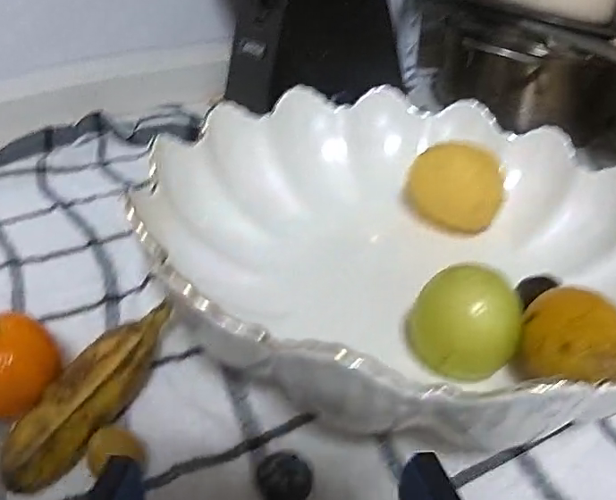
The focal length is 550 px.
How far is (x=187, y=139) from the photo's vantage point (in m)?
0.440

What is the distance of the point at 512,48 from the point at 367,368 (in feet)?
1.515

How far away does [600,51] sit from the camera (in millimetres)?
421

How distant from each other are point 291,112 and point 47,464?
26.4 centimetres

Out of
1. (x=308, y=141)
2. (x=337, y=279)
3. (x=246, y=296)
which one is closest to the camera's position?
(x=246, y=296)

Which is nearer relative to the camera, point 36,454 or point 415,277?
point 36,454

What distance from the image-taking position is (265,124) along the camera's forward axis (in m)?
0.345

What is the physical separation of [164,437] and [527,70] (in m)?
0.473

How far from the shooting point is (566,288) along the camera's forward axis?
0.226 metres

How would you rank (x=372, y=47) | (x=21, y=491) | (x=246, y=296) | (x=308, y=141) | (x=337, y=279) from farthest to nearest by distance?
(x=372, y=47) > (x=308, y=141) > (x=337, y=279) > (x=246, y=296) > (x=21, y=491)

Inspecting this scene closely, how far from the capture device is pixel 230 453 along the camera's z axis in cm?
19.9

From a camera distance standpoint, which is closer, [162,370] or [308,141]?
[162,370]

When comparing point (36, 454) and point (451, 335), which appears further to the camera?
point (451, 335)

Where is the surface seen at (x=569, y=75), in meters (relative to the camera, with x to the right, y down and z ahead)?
(0.260, -0.180, 0.489)

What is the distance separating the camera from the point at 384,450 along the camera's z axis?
206 millimetres

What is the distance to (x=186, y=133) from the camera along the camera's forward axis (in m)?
0.441

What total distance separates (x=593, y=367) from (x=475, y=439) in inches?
2.09

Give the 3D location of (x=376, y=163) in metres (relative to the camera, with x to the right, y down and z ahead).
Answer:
(0.047, -0.059, 0.369)

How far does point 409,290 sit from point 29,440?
0.648 ft

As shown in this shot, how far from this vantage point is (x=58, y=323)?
256 mm

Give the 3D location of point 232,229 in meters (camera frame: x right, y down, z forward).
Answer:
(-0.041, -0.011, 0.303)

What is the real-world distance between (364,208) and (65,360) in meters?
0.207

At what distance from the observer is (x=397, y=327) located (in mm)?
260
